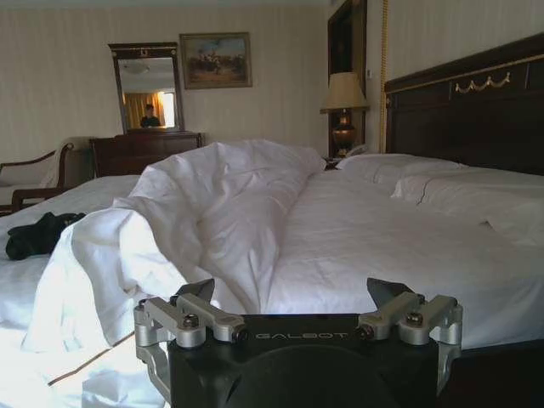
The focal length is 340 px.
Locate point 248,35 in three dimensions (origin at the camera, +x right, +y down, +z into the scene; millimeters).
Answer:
(-280, -1965, 3785)

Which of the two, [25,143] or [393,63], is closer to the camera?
[393,63]

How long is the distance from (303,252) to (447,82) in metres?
1.463

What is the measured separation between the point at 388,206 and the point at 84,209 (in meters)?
1.161

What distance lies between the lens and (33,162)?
3722mm

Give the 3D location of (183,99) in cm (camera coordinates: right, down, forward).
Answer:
(-103.9, -126.4, 386.0)

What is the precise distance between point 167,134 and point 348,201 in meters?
2.640

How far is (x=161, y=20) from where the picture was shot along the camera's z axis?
3.653m

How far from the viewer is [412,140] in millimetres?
2175

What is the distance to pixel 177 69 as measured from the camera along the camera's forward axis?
374.6 cm

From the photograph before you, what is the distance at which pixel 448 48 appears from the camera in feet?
5.935

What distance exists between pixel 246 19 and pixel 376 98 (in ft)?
6.412

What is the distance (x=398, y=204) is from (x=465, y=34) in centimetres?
103.7

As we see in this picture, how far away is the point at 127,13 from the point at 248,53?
1.361 metres

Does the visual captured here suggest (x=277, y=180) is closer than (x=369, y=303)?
No

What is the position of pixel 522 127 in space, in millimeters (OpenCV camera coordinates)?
(1009, -327, 1349)

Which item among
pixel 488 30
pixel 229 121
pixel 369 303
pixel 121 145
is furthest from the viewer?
pixel 229 121

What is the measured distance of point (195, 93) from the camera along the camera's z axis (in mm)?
3861

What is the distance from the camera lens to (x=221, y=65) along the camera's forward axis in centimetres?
381.6

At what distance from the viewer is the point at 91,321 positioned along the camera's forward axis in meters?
0.437

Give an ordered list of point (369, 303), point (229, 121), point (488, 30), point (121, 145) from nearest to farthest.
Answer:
point (369, 303) → point (488, 30) → point (121, 145) → point (229, 121)

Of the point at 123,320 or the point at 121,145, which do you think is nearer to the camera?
the point at 123,320

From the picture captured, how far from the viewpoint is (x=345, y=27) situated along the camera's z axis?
355.0cm
